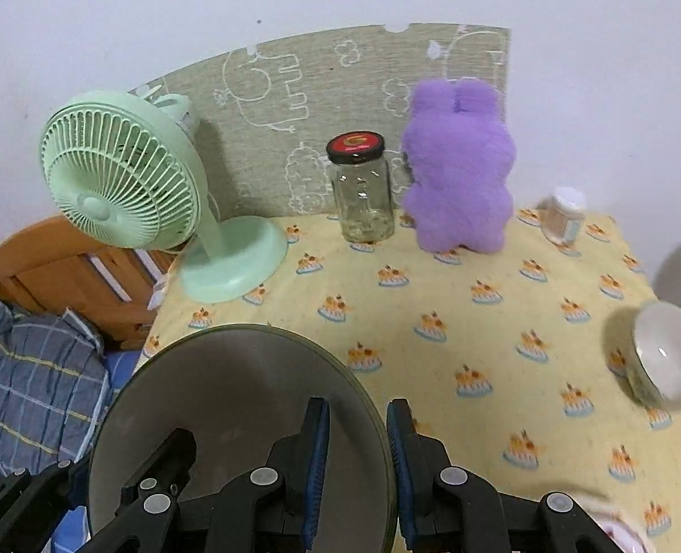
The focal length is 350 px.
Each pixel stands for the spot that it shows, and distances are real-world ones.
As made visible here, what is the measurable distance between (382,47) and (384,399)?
1.338 ft

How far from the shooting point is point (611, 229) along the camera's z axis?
43.2 cm

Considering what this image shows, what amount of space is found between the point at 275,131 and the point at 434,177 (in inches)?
9.21

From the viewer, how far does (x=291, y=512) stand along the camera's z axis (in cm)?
6.4

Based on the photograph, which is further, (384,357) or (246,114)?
(246,114)

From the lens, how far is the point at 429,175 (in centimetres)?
39.5

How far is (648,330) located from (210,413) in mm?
393

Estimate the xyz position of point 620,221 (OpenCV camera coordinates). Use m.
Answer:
(0.492, -0.117, 0.469)

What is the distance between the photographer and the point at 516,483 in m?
0.24

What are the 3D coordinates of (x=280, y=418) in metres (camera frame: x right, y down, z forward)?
(-0.024, 0.056, 0.130)

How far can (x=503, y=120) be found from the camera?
40.7 cm

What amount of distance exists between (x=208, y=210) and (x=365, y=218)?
0.21m

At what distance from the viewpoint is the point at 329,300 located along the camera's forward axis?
1.386ft

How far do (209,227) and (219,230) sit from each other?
0.059 feet

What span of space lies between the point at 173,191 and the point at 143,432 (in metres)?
0.24

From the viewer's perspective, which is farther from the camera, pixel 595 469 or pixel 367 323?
pixel 367 323

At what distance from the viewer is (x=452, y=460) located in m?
0.27

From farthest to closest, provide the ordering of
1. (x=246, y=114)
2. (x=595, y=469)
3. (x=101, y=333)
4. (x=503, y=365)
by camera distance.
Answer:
(x=101, y=333) > (x=246, y=114) > (x=503, y=365) > (x=595, y=469)

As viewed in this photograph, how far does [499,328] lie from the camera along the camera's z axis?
1.157 ft

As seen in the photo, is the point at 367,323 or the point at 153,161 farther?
the point at 367,323

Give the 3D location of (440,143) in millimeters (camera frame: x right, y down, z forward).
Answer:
(113, -157, 373)

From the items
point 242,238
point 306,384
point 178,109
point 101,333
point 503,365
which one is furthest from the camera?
point 101,333

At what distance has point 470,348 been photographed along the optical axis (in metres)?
0.34
